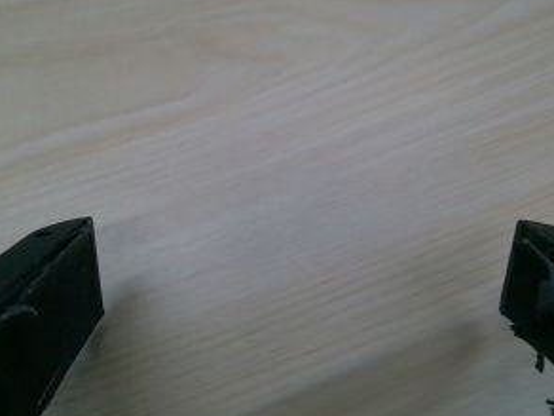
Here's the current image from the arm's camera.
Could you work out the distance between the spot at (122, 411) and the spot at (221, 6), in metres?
I get 0.136 m.

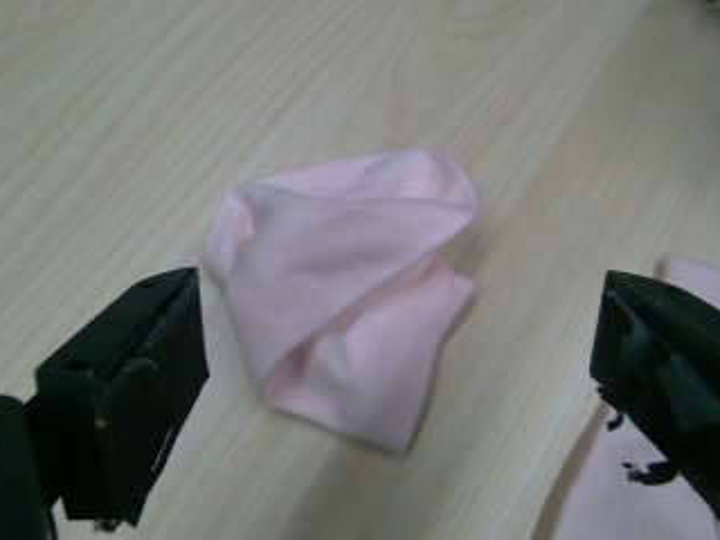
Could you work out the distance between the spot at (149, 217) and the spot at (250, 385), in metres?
I get 0.081 m.

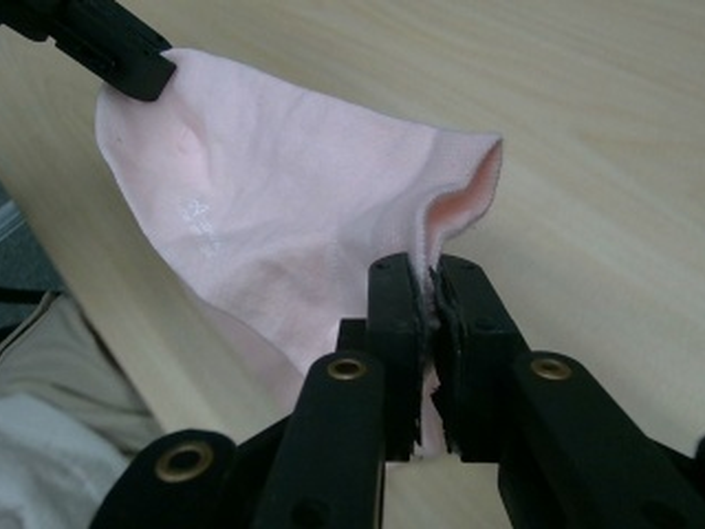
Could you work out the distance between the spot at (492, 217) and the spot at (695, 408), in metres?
I get 0.113 m.

